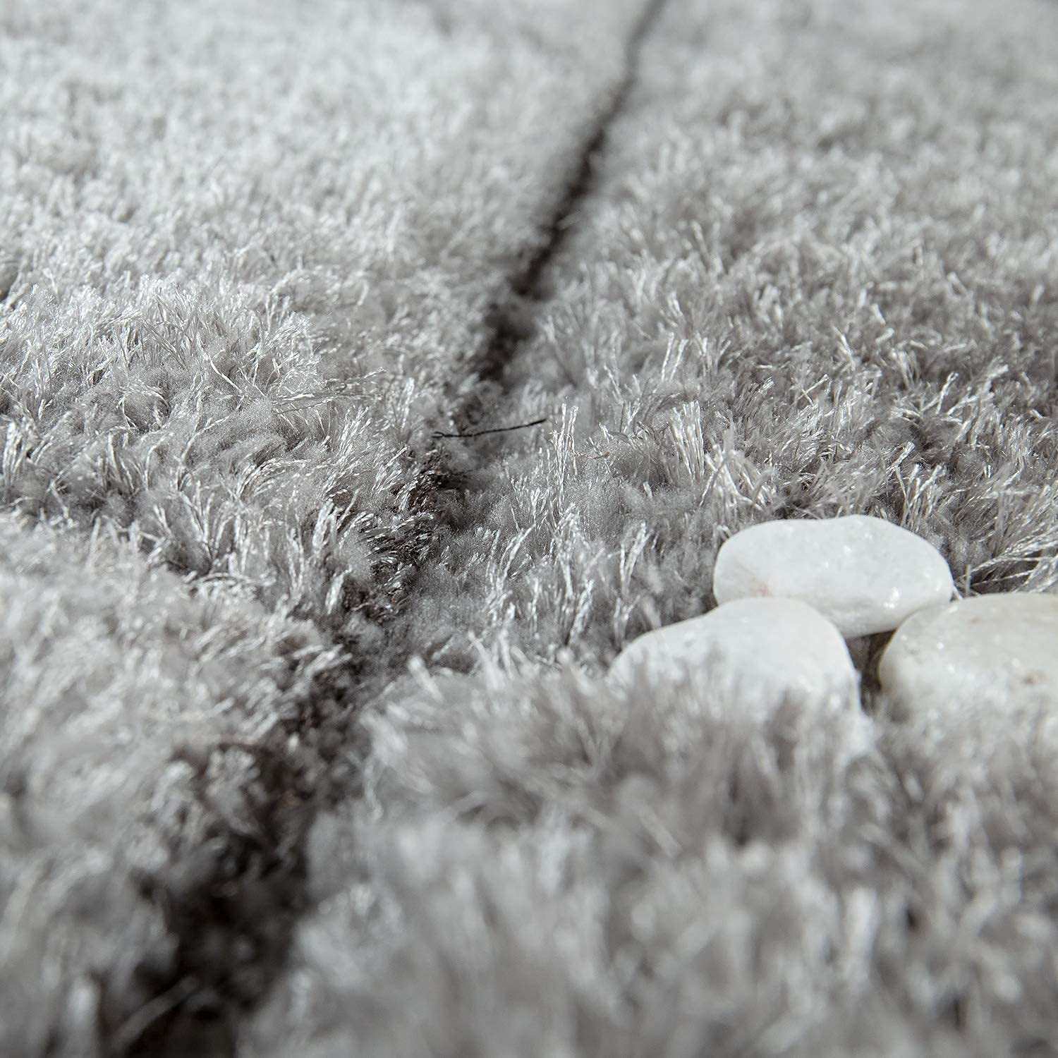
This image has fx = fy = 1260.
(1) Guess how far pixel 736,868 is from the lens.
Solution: Around 172 mm.
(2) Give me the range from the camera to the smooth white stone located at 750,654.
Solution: Around 216 mm.
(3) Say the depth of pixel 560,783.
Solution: Around 196 mm.
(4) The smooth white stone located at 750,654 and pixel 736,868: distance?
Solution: Around 51 mm.
